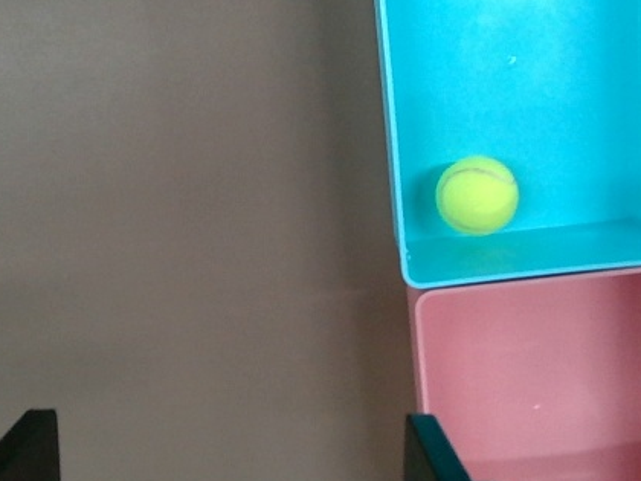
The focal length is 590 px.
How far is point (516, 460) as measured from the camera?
607 millimetres

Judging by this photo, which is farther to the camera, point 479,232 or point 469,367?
point 469,367

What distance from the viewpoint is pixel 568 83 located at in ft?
1.712

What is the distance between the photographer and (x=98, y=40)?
1.638ft

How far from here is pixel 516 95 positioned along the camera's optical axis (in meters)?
0.524

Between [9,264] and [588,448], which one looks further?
[588,448]

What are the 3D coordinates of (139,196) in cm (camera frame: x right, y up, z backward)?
(-16.7, 4.1, -53.3)

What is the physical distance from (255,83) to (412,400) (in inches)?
13.26

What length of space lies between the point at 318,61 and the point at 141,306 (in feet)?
0.923

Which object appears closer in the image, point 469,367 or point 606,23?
point 606,23

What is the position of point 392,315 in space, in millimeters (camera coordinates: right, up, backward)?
(67, -70, -567)

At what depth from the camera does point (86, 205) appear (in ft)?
1.752

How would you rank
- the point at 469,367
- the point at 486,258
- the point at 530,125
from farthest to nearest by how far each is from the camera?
the point at 469,367, the point at 530,125, the point at 486,258

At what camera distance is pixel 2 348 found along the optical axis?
56.6 centimetres

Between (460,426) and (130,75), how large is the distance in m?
0.456

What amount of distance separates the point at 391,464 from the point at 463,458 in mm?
71

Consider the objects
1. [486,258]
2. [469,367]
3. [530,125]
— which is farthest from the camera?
[469,367]

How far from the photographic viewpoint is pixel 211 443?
1.955 feet

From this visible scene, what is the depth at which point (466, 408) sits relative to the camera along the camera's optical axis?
23.31 inches

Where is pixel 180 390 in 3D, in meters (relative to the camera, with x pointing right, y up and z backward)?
(-0.138, -0.147, -0.581)

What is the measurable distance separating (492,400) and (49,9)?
547 mm

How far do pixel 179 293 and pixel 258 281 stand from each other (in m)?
0.077

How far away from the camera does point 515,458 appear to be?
606mm
